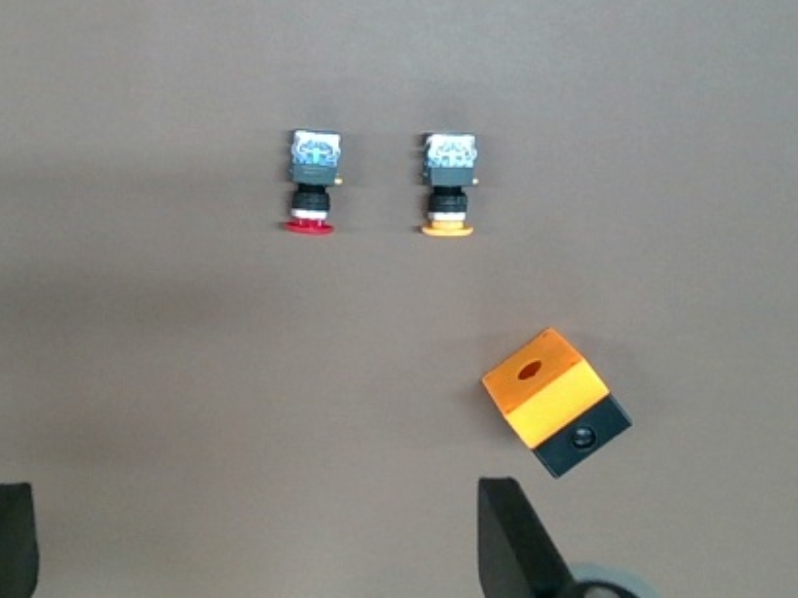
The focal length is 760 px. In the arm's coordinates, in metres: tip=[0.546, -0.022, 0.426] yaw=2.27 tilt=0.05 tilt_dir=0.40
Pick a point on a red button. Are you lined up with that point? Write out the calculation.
Red button: at (310, 182)
Spot straight below the gripper: (294, 211)
Offset right in the image ≈ 0.012 m
Offset up in the image ≈ 0.022 m
Image right, in the arm's axes = (cos(yaw), sin(yaw)) = (cos(2.27), sin(2.27)) = (-0.644, 0.765)
Image up, in the arm's axes = (-sin(yaw), cos(yaw)) = (-0.765, -0.644)
Move = offset right × image right + offset up × image up = 0.012 × (-0.644, 0.765) + 0.022 × (-0.765, -0.644) = (-0.025, -0.005) m
Target = tip + move = (0.546, -0.022) + (-0.025, -0.005) = (0.521, -0.027) m
Length of the move = √((-0.025)² + (-0.005)²) = 0.025 m
Lined up (within 0.02 m)? 0.025 ≥ 0.02, so no
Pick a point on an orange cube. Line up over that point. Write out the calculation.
Orange cube: at (555, 404)
Spot straight below the gripper: (294, 211)
Offset right in the image ≈ 0.186 m
Offset up in the image ≈ -0.134 m
Image right, in the arm's axes = (cos(yaw), sin(yaw)) = (cos(2.27), sin(2.27)) = (-0.644, 0.765)
Image up, in the arm's axes = (-sin(yaw), cos(yaw)) = (-0.765, -0.644)
Move = offset right × image right + offset up × image up = 0.186 × (-0.644, 0.765) + (-0.134) × (-0.765, -0.644) = (-0.017, 0.229) m
Target = tip + move = (0.546, -0.022) + (-0.017, 0.229) = (0.529, 0.207) m
Length of the move = √((-0.017)² + 0.229²) = 0.230 m
Lined up before moving (within 0.02 m)? 0.230 ≥ 0.02, so no
